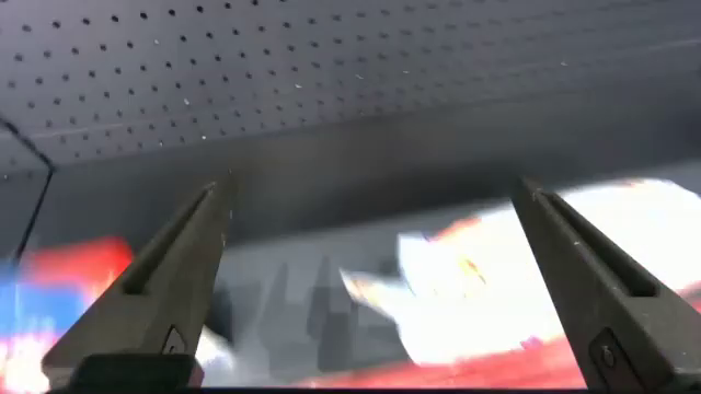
What is the distance between the camera and point (441, 364) (inches)? Tell me briefly. Close to 11.4 inches.
What is the distance between the camera and point (47, 29) (inches)? Tell me briefly. Close to 12.9 inches.
What is the distance between the camera and point (303, 340) (inches)? Tell me briefly. Close to 12.3 inches.
What is the distance between the camera and point (485, 50) (inches)? Tell me briefly. Close to 17.3 inches.
